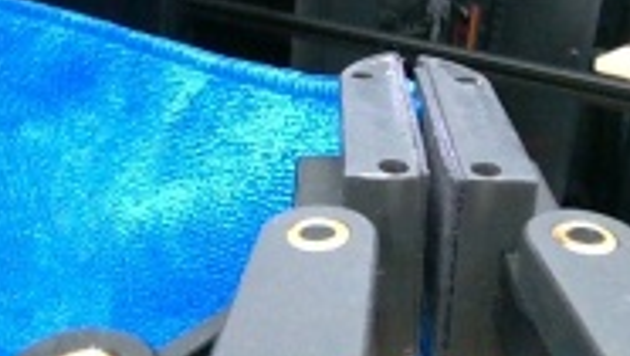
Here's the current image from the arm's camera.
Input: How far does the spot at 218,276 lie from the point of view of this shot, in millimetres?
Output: 159
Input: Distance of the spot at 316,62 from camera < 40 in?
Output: no
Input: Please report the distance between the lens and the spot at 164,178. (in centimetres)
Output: 17.1
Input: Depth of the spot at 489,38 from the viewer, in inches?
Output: 78.8
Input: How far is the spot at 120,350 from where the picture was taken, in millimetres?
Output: 62
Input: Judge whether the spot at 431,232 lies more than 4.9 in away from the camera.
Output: no
